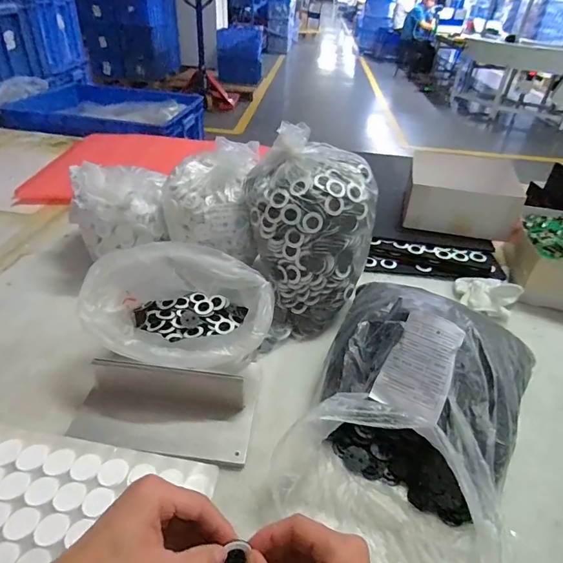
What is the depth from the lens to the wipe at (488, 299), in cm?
67.5
